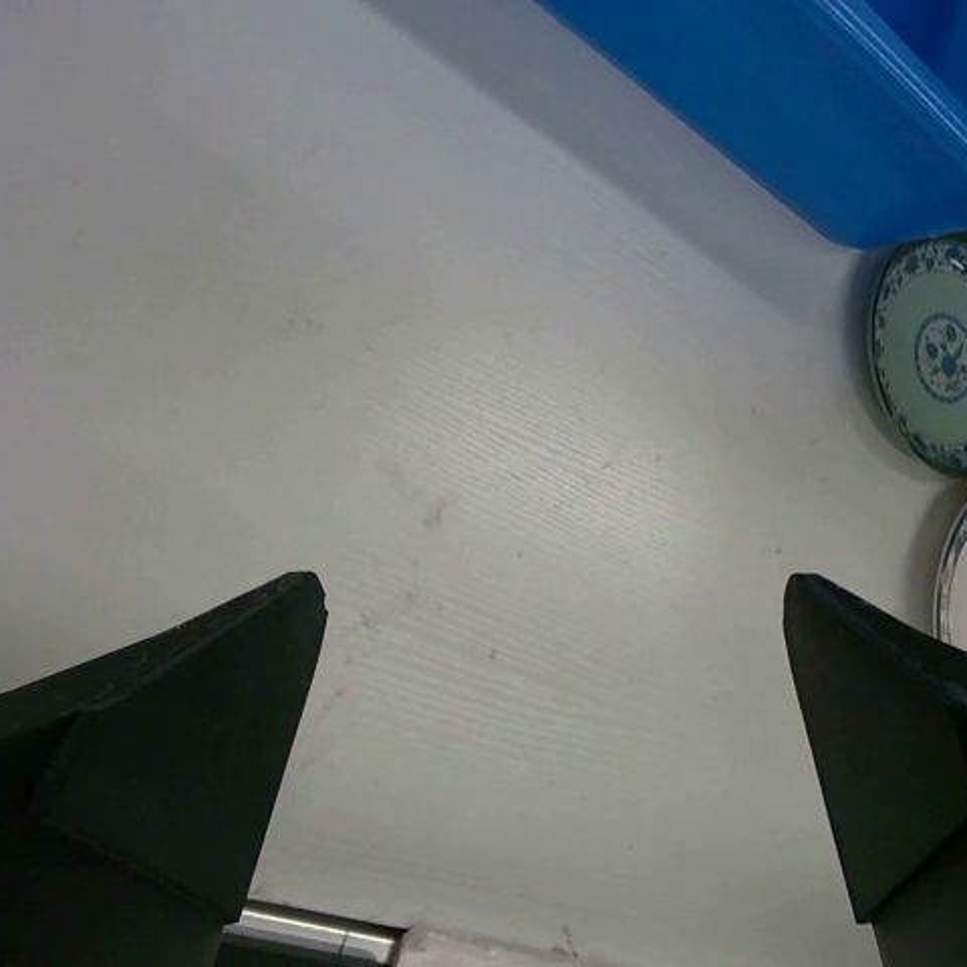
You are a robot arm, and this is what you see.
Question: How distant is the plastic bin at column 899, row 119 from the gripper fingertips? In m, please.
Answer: 0.259

